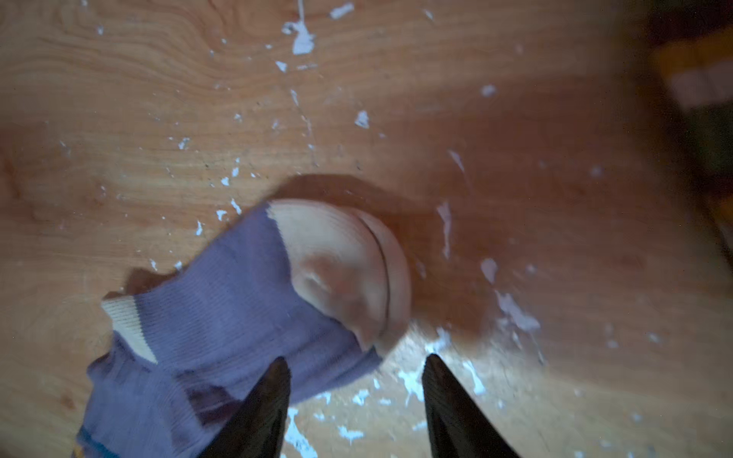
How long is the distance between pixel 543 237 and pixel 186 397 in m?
0.193

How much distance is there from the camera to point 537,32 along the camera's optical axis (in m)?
0.092

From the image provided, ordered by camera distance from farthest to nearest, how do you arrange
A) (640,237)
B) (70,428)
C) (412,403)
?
(70,428) → (412,403) → (640,237)

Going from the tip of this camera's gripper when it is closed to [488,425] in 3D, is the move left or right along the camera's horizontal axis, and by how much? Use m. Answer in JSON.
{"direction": "right", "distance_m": 0.033}

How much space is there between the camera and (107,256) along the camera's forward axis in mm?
170

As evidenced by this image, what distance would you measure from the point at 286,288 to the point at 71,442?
0.878 feet

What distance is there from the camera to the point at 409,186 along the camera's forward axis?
0.111 meters

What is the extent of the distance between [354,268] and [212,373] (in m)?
0.106

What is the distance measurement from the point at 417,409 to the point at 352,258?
0.079 metres

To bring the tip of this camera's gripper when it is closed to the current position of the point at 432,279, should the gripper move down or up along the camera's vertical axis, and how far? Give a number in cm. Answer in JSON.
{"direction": "up", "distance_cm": 2.6}

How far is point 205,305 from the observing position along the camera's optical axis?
137 mm

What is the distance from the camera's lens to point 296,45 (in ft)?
0.382

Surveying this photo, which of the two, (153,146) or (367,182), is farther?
(153,146)

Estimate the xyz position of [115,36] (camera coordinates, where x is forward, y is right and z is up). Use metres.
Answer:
(0.145, -0.137, 0.098)

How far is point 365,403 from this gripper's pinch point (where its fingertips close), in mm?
52

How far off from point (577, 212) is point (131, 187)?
228 mm

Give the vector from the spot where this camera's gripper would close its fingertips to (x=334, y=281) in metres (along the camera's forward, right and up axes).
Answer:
(0.013, -0.009, 0.027)

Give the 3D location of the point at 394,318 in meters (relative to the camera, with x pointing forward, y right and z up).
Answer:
(0.106, 0.015, -0.038)

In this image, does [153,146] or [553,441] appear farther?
[153,146]

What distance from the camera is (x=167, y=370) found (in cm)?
15.1

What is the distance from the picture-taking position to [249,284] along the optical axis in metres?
0.126

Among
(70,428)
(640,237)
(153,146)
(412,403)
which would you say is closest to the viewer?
(640,237)

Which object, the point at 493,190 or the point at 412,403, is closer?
the point at 493,190

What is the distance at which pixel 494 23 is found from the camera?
0.095 m

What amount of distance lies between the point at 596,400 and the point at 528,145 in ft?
0.323

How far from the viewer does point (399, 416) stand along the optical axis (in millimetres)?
126

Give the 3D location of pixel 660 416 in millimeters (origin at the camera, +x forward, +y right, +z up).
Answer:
(97, 114, -69)
